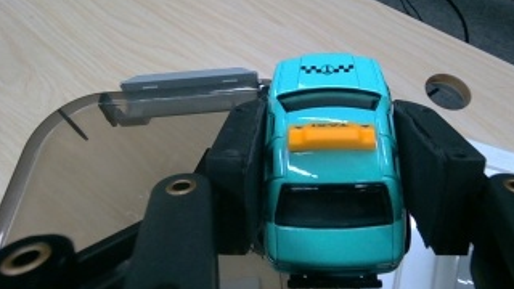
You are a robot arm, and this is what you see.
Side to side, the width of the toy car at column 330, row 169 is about 3.2 centimeters.
